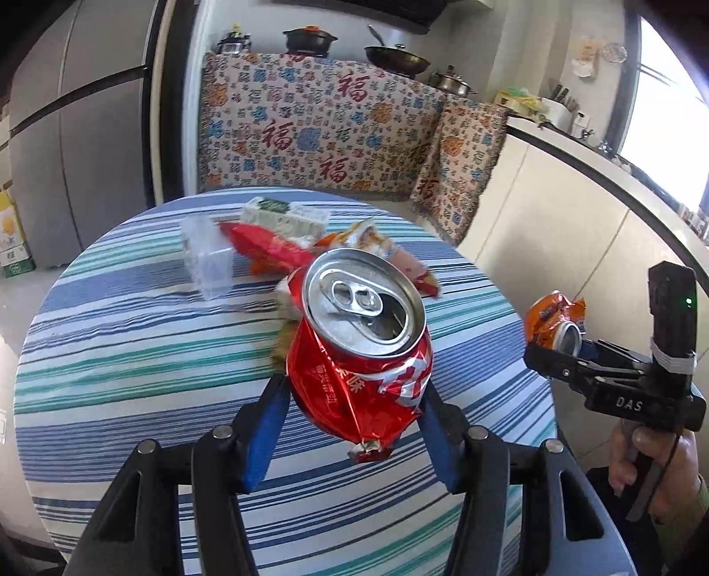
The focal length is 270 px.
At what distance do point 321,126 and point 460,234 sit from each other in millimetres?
709

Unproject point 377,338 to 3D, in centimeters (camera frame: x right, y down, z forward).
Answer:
(1.1, 1.3, 10.6)

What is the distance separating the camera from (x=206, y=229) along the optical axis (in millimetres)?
251

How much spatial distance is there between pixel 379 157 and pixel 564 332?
106.8 centimetres

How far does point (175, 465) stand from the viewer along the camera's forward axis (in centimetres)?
6.0

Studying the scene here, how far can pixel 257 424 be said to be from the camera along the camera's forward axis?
0.080m

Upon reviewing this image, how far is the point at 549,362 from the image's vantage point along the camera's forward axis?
0.165 metres

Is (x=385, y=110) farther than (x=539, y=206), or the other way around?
(x=385, y=110)

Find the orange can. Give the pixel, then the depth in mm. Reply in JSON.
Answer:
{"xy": [554, 324], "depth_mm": 189}

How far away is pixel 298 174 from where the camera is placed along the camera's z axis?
98.2 cm

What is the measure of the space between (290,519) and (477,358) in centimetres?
25.4

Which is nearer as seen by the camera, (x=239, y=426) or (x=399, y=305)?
(x=239, y=426)

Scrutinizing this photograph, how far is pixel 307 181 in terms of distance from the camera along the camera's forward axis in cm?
101.9

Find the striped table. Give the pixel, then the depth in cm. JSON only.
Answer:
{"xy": [133, 346], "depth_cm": 19.6}

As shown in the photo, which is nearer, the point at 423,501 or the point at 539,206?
the point at 423,501

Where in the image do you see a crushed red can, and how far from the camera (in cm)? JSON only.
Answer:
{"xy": [359, 350], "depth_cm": 10.0}

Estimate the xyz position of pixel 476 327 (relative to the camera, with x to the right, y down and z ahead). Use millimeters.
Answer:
(166, 29, 328)

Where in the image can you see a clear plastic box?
(206, 257)

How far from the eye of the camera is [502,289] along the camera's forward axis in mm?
893

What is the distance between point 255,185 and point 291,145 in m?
0.213

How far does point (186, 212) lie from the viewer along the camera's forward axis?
37.6cm
